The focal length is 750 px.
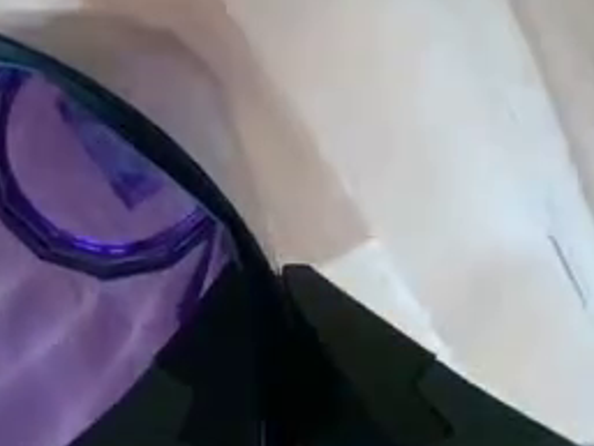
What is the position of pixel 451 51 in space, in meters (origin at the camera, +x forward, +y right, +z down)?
(0.213, 0.043, -0.048)

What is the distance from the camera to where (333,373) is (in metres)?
0.07

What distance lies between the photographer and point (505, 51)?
21.4cm

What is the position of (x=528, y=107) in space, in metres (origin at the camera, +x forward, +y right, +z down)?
(0.223, 0.066, -0.034)

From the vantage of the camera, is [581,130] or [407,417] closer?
[407,417]

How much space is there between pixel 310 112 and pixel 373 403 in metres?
0.16

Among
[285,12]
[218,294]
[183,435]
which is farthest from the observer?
[285,12]

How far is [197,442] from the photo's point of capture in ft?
0.20

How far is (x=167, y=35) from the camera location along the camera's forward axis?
0.671 ft

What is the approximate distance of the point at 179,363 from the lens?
7.3 cm

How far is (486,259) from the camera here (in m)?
0.25

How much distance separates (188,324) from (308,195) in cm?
15.0

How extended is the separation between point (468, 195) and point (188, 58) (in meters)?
0.09

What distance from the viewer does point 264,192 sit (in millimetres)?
230

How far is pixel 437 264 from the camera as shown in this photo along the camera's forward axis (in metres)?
0.25

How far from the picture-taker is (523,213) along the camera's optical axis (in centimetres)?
23.9

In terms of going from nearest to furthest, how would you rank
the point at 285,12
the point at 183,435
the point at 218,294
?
1. the point at 183,435
2. the point at 218,294
3. the point at 285,12

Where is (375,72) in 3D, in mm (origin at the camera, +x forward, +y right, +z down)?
(214, 22, -43)

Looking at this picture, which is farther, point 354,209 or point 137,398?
point 354,209

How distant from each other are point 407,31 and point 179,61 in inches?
2.53

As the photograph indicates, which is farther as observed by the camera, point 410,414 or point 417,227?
point 417,227

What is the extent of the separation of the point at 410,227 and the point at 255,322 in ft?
0.52

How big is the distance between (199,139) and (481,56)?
83 millimetres
